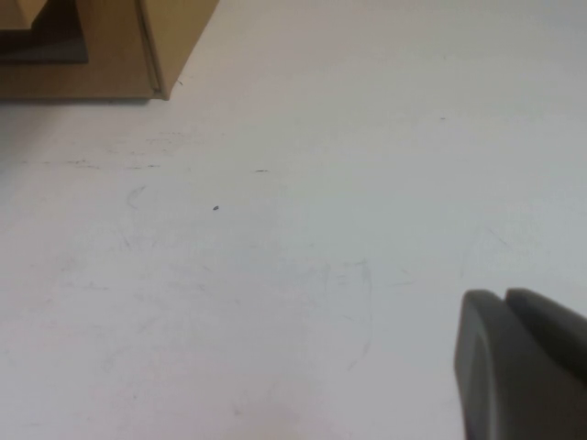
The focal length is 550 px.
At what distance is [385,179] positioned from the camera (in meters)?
0.374

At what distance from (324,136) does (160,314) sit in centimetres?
19.6

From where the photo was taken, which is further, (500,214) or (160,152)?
(160,152)

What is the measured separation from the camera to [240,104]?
18.16 inches

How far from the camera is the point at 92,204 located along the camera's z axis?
36.9 cm

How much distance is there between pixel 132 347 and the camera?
0.915 feet

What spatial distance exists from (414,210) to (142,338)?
180 mm

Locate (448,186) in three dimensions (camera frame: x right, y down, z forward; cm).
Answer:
(10.7, -3.0, 36.5)

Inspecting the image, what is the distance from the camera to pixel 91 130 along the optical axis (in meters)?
0.441

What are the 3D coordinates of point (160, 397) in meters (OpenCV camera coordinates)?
(-0.057, 0.076, 0.257)

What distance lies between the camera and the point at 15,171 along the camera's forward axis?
1.325 feet

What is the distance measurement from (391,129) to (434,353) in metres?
0.206

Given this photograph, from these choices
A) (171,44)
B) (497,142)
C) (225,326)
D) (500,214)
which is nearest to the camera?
(225,326)

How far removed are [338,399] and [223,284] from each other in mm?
94

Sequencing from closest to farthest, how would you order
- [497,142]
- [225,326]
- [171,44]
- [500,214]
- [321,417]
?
1. [321,417]
2. [225,326]
3. [500,214]
4. [497,142]
5. [171,44]

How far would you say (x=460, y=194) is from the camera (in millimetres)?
357

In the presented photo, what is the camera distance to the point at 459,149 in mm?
396

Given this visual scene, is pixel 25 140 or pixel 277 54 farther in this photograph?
pixel 277 54

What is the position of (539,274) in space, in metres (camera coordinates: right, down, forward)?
(0.138, 0.023, 0.302)

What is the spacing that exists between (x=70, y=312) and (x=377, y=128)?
25.5 cm

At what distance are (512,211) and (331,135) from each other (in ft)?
0.470

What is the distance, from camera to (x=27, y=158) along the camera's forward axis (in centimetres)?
41.6

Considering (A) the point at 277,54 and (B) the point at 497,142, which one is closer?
(B) the point at 497,142
